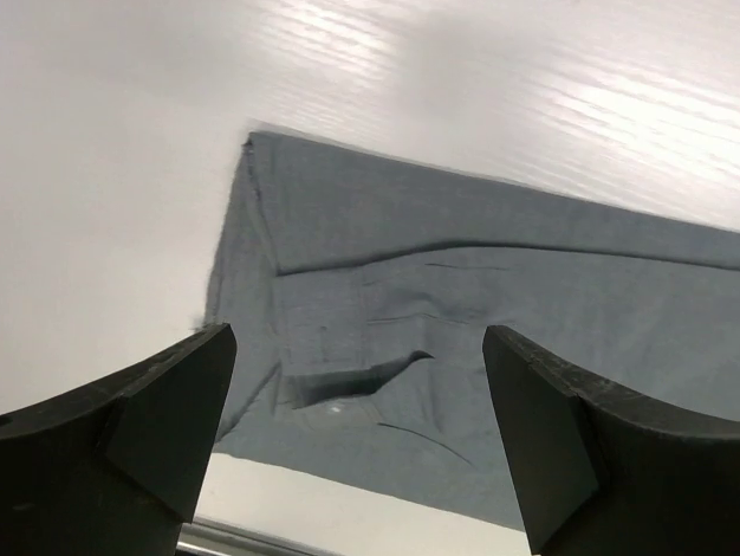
(1) Ranking the spot at pixel (298, 51) and the spot at pixel (28, 144) by distance from the camera, which comes out farther?
Solution: spot at pixel (28, 144)
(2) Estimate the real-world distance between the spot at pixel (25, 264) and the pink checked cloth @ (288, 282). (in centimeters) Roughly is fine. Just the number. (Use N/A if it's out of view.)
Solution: N/A
(3) Which is farther out, the spot at pixel (91, 490) or the spot at pixel (7, 147)?
Solution: spot at pixel (7, 147)
(4) Give the pixel coordinates of the grey shirt. (Use N/A if it's out of view.)
Solution: (467, 312)
